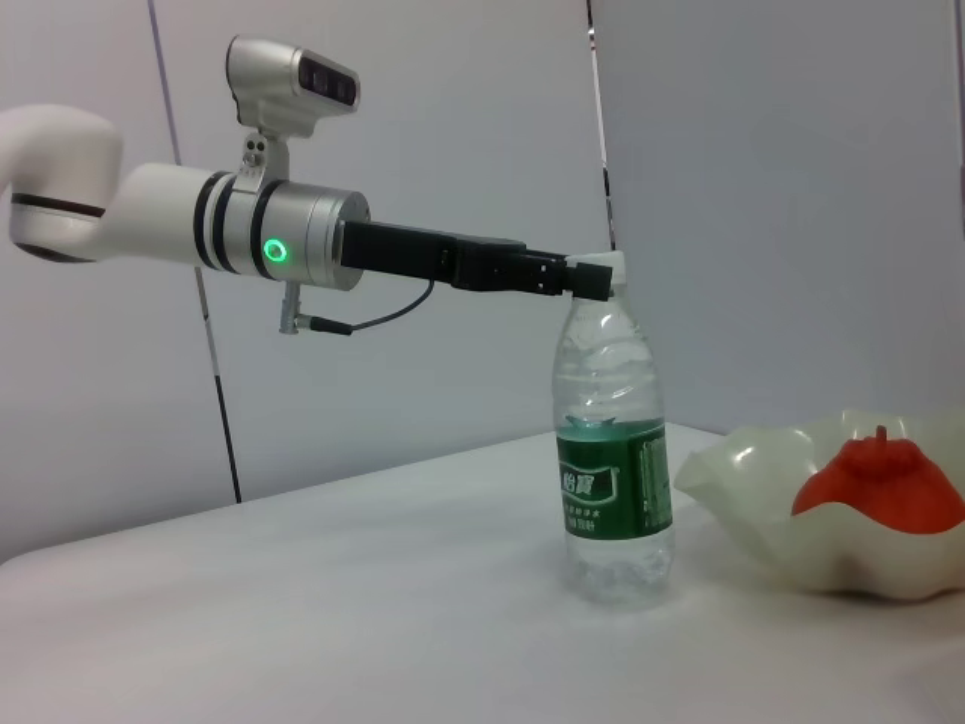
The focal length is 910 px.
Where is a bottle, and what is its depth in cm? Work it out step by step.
Pixel: (608, 400)
Endpoints: (595, 253), (624, 602)
Apparent size = sqrt((624 - 595)^2 + (602 - 253)^2) = 350 px
Actual size: about 18.4 cm
Distance from the camera = focal length * actual size / apparent size = 910 * 18.4 / 350 = 47.8 cm
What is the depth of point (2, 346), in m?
0.759
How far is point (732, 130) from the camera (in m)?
0.748
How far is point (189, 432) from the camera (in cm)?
81.9
